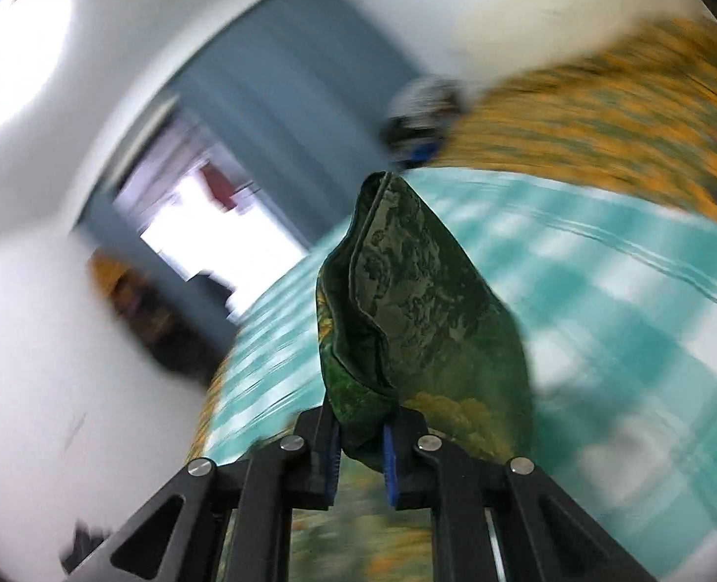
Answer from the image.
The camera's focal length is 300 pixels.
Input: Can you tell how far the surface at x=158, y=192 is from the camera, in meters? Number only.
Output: 2.989
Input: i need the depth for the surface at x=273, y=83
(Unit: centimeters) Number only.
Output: 190.7
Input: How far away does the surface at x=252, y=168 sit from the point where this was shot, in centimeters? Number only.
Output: 215.0
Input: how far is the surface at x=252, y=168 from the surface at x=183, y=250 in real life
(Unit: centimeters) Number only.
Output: 191.8
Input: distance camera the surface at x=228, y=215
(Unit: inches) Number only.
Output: 135.0
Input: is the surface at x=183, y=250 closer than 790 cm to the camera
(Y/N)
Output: Y
